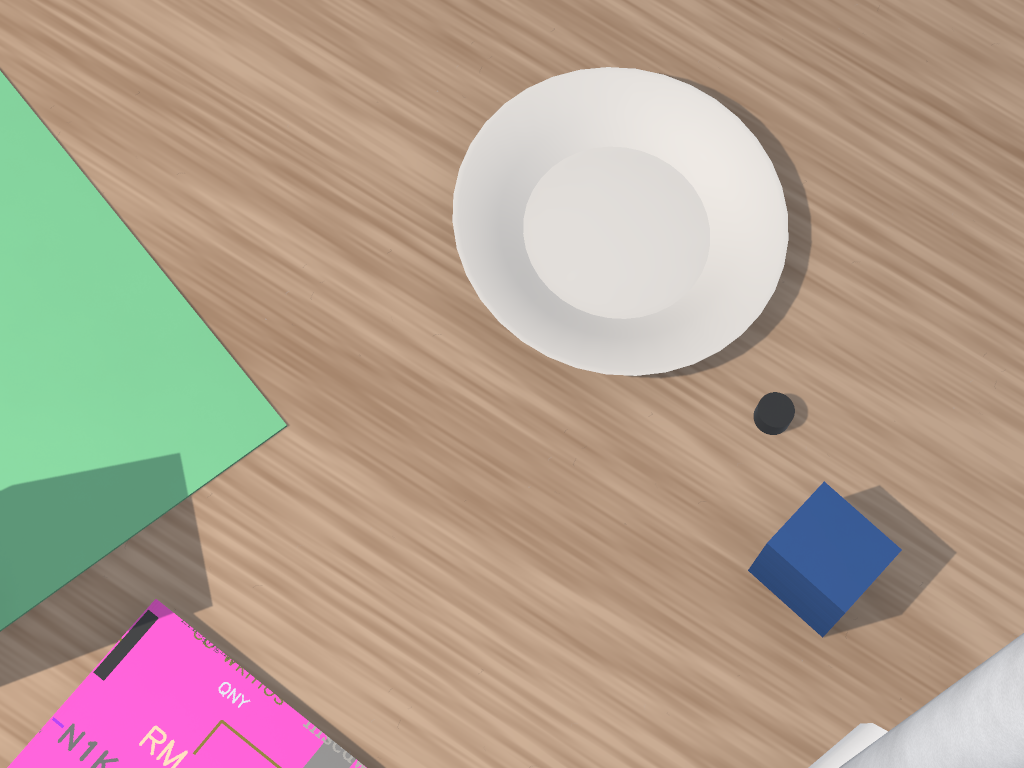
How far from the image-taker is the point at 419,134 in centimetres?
113.4

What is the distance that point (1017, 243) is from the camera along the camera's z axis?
1.142m

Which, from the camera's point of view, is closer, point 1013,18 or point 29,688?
point 29,688

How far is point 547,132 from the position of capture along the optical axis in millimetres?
1129

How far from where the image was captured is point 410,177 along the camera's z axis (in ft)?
3.692

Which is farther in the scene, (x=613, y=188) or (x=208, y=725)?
(x=613, y=188)

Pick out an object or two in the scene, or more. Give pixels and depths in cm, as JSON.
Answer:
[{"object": "cap", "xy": [774, 413], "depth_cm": 108.3}, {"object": "plate", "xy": [620, 221], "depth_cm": 112.2}]

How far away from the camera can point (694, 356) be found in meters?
1.081

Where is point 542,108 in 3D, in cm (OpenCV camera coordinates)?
(1.6, -14.4, 112.7)

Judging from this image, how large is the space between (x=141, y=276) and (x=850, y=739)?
0.429 metres

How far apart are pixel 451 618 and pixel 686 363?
0.173 meters

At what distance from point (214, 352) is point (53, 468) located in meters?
0.098

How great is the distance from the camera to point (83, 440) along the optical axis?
3.472 feet

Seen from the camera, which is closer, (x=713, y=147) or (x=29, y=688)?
(x=29, y=688)

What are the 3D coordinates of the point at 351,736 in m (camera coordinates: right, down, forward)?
(-0.076, 0.167, 1.021)

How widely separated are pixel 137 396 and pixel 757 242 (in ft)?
1.064

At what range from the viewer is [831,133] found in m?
1.155

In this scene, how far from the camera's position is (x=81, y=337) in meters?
1.077
